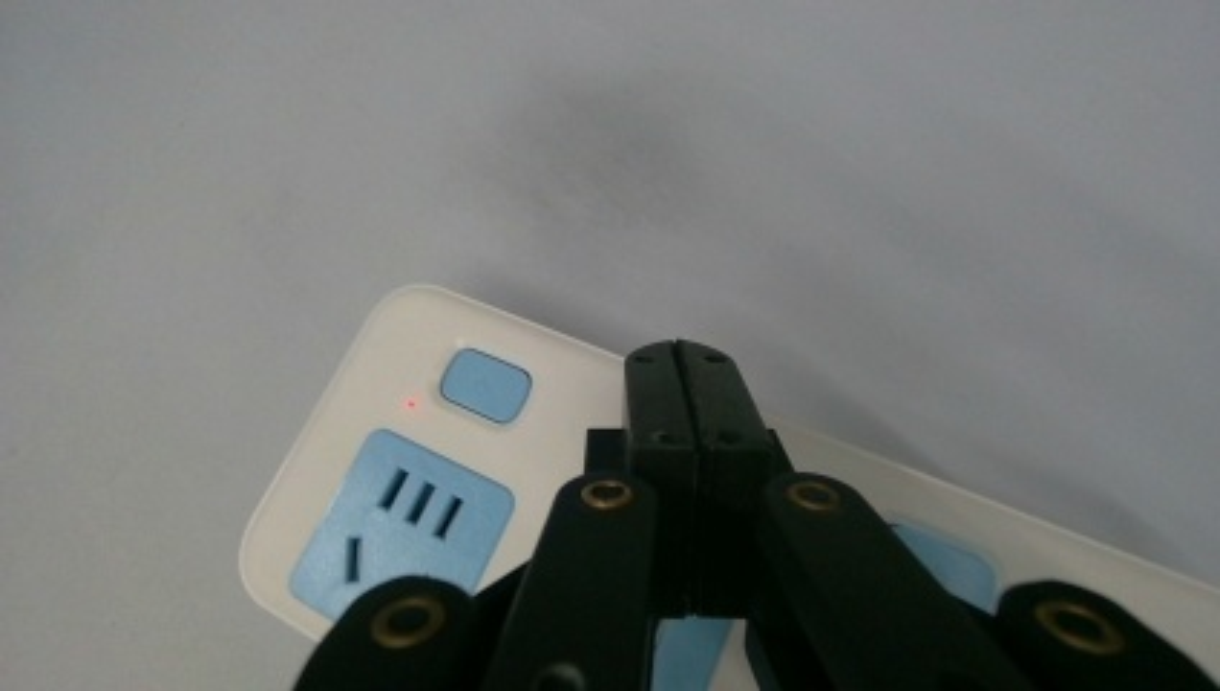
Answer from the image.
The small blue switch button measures 1.2 centimetres across.
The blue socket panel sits 11.5 centimetres from the camera.
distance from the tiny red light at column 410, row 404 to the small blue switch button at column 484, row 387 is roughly 1.6 centimetres
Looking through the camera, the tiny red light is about 12.3 centimetres away.
